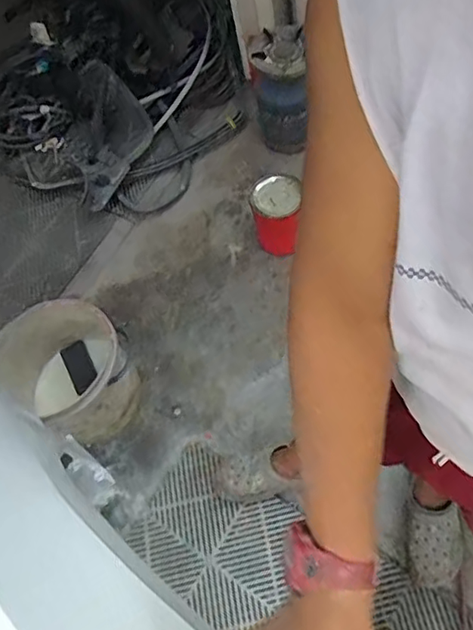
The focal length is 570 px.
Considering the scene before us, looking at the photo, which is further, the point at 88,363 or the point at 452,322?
the point at 88,363

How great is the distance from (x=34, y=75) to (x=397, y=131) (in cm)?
224.5

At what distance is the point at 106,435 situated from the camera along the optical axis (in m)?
1.56

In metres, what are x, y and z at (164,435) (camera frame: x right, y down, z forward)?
(-0.187, 0.311, 1.565)

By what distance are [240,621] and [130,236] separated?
1112mm

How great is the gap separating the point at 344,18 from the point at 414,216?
4.37 inches

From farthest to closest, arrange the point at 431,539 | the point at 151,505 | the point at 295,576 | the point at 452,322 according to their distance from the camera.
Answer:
the point at 151,505 → the point at 431,539 → the point at 295,576 → the point at 452,322

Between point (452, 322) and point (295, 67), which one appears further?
point (295, 67)

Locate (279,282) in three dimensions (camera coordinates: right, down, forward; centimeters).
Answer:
(13.0, -10.1, 167.7)

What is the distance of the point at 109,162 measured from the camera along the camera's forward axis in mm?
1896

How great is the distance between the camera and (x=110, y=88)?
79.49 inches

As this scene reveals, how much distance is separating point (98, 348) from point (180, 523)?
490 millimetres

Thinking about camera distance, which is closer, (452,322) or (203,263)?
(452,322)

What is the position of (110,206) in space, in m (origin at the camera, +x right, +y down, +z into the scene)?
(-0.410, -0.359, 1.856)

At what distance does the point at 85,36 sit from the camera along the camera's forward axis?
2.10 m

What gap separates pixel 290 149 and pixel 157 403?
87.7 cm

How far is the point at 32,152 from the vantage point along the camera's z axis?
1.99 meters

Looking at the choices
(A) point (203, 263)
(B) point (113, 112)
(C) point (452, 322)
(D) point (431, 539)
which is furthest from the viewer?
(B) point (113, 112)

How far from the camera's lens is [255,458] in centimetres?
143.3

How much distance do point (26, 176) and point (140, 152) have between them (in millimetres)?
396

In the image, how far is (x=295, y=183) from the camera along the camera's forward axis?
162.6cm

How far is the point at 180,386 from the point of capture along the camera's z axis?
1609 mm

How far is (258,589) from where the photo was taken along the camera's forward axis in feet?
4.47
